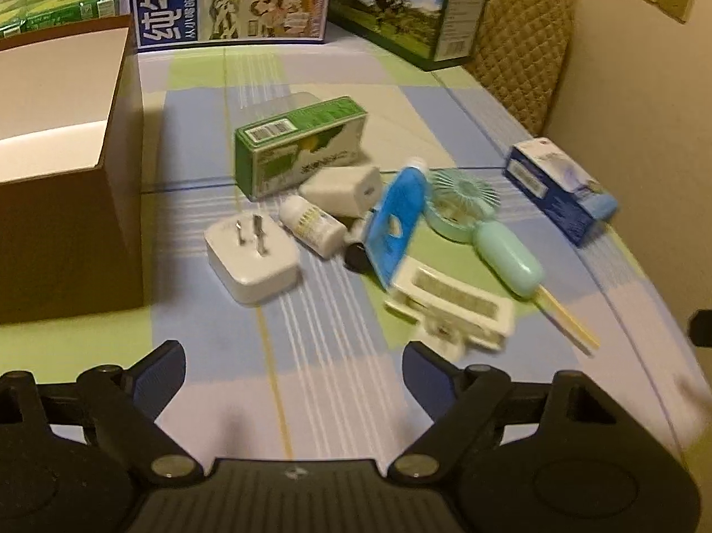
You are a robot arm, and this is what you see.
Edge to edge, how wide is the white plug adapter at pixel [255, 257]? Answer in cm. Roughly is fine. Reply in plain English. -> The white plug adapter at pixel [255, 257] has a width of 6cm.
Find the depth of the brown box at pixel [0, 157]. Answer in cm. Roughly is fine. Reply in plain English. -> From where the picture was taken, the brown box at pixel [0, 157] is about 34cm away.
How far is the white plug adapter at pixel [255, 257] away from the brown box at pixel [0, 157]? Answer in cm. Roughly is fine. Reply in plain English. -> The real-world distance between the white plug adapter at pixel [255, 257] and the brown box at pixel [0, 157] is approximately 30cm.
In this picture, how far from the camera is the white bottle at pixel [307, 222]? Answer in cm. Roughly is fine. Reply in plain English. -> Measured from the camera, the white bottle at pixel [307, 222] is 30cm away.
